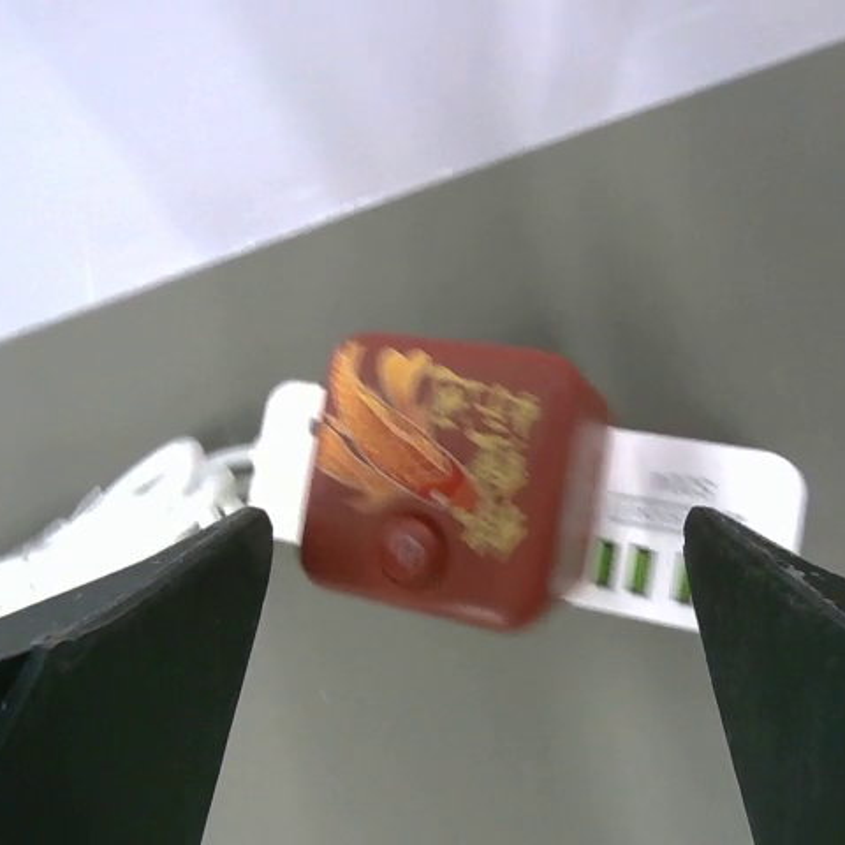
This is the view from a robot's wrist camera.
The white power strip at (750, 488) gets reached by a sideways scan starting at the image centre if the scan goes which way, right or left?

right

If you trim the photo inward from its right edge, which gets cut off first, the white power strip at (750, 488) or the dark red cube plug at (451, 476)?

the white power strip

